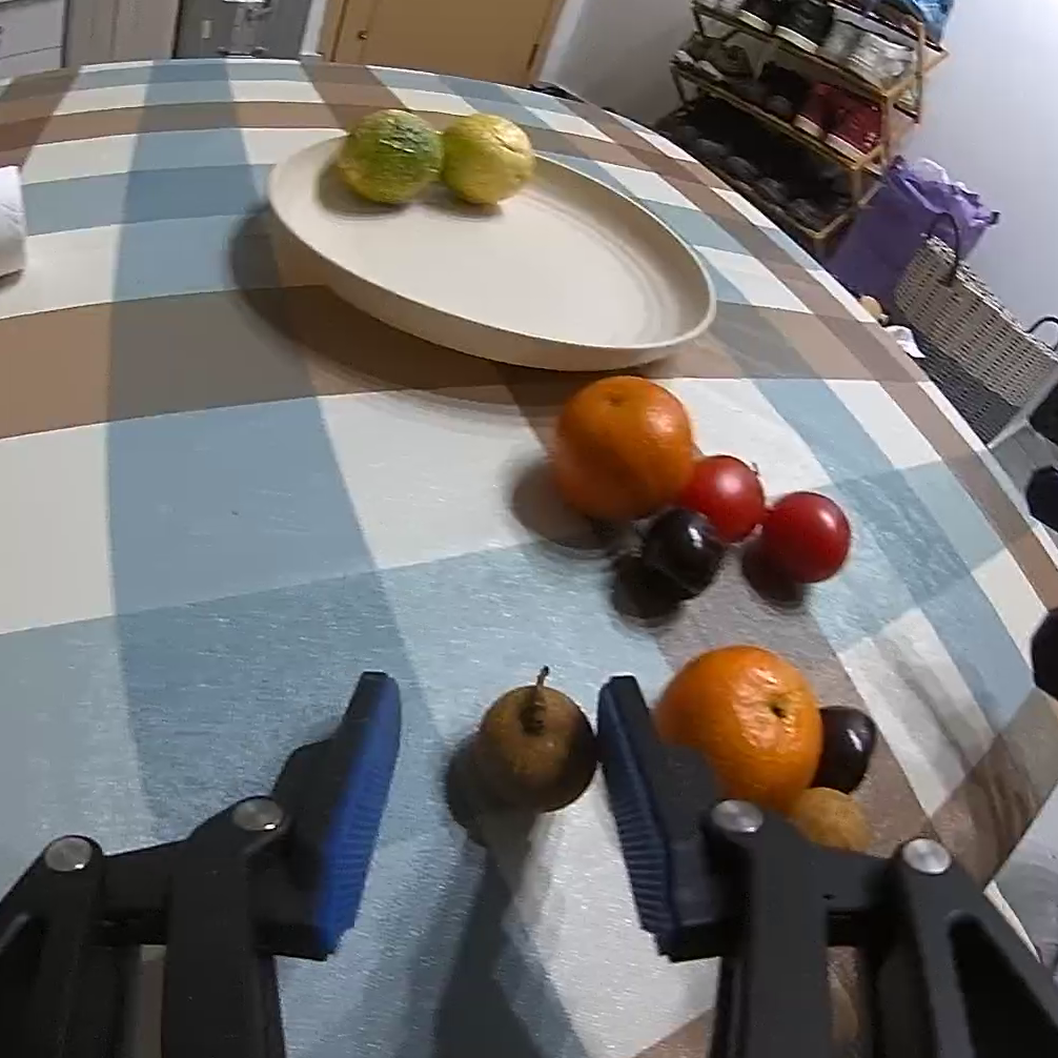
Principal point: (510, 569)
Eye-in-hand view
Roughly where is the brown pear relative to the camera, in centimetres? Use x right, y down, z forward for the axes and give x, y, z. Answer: (0.7, 4.1, 11.5)
